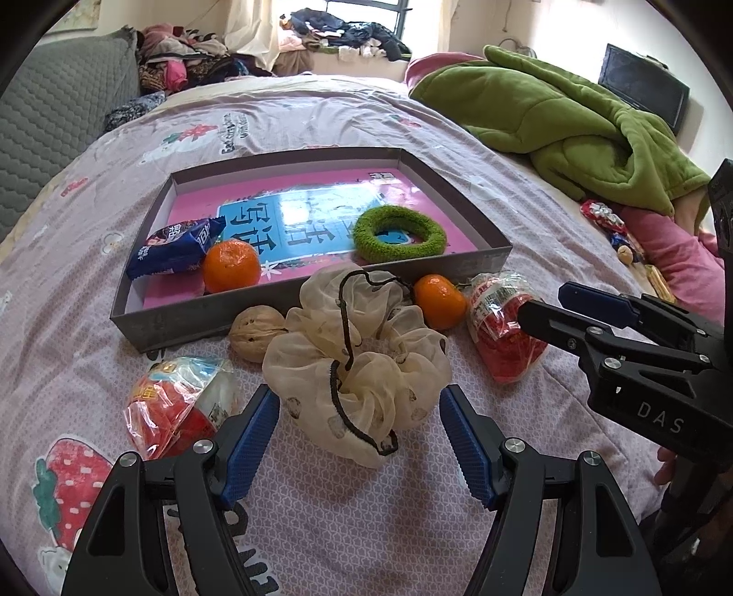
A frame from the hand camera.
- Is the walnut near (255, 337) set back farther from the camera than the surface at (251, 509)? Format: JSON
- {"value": true}
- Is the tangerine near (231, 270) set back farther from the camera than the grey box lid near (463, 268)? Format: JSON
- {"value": false}
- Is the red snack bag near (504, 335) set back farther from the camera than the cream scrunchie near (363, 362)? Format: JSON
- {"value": true}
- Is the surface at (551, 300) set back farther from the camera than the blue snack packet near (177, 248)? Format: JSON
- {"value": true}
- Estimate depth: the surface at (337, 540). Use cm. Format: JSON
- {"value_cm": 10.4}
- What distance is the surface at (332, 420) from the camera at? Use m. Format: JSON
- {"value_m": 0.097}
